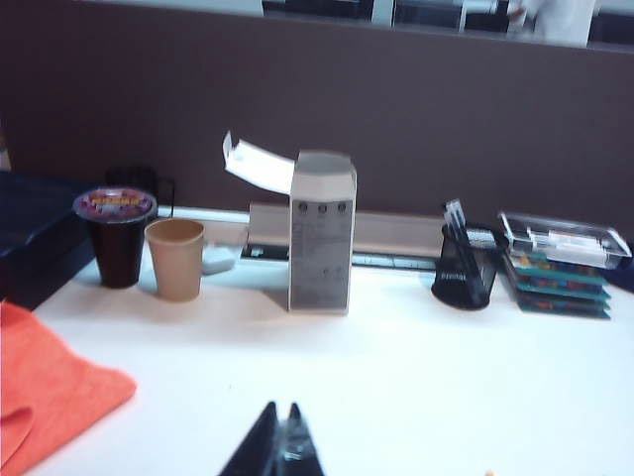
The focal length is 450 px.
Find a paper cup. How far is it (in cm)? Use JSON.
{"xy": [179, 260], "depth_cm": 56.3}
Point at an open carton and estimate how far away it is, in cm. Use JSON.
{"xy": [322, 231], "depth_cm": 53.9}
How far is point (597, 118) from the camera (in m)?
0.736
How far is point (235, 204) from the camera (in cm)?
81.4
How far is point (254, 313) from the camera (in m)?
0.584
